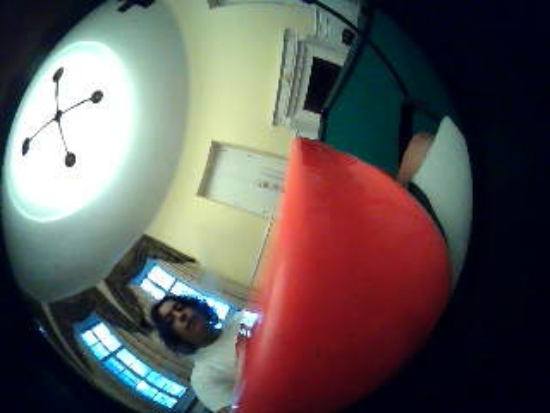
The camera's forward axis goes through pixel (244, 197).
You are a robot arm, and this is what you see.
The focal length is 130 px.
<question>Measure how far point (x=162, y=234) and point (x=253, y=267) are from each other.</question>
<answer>2.23 m.</answer>
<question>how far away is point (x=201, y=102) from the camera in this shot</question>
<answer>2.71 m.</answer>
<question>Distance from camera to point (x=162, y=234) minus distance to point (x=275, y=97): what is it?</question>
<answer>0.59 m.</answer>
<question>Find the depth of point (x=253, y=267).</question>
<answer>2.51 m.</answer>
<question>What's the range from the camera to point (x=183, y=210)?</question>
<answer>3.08 m.</answer>
